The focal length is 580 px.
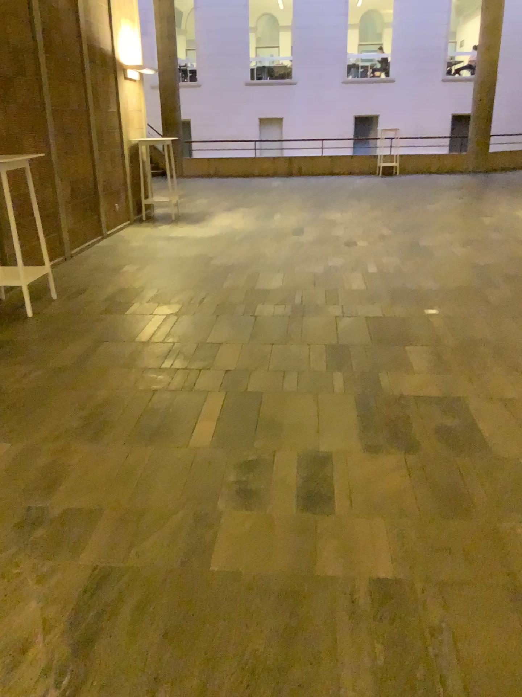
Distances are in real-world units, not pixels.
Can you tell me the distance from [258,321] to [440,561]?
2.58 metres

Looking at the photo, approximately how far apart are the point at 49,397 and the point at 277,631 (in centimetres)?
199

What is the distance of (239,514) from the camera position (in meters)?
2.20

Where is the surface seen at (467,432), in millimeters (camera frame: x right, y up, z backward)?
(990, -438, -2756)

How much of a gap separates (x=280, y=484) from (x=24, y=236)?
3.23 m

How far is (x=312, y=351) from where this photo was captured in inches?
147

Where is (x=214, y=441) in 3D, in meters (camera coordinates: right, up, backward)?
(-0.21, -0.47, -2.72)

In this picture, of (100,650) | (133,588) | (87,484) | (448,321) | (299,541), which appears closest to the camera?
(100,650)

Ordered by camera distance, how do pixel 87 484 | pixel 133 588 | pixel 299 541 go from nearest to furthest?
pixel 133 588 → pixel 299 541 → pixel 87 484

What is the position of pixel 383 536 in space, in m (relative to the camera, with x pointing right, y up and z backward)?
(0.44, -0.70, -2.07)

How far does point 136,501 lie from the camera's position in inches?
90.4

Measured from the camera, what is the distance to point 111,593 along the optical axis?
1.84 meters

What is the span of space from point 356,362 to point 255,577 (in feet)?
6.16

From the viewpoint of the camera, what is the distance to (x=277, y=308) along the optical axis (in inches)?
181

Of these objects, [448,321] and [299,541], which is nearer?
[299,541]

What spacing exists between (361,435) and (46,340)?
237 cm

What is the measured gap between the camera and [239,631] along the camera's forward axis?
66.3 inches

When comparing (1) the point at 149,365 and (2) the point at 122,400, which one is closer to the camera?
(2) the point at 122,400

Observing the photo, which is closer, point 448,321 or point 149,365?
point 149,365

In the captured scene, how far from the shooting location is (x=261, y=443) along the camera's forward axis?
269 cm

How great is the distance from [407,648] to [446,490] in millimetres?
816

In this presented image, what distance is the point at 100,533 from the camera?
2113 mm

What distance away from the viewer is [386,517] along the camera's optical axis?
2.18m
